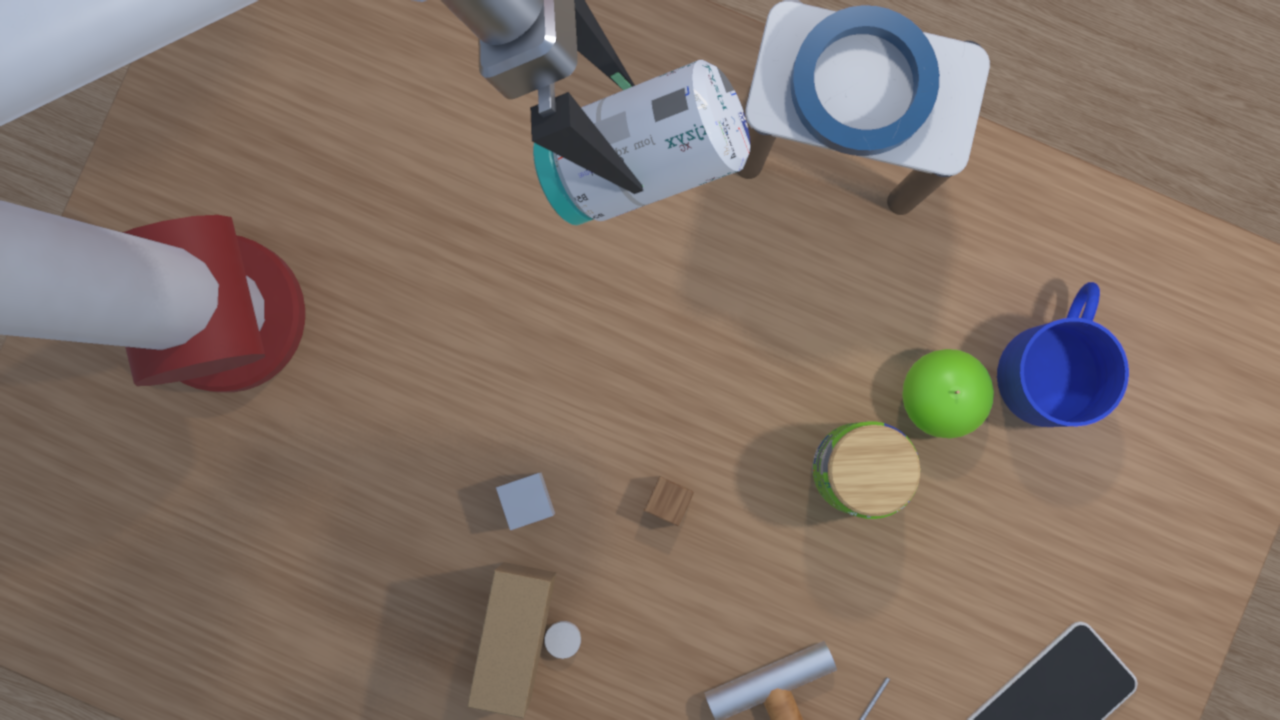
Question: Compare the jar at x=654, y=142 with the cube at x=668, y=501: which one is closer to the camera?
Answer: jar

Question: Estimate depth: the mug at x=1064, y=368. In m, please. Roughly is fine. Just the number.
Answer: 1.4

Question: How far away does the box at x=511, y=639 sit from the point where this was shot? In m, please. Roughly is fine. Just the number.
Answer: 1.3

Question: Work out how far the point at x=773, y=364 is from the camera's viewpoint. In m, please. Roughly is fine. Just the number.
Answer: 1.4

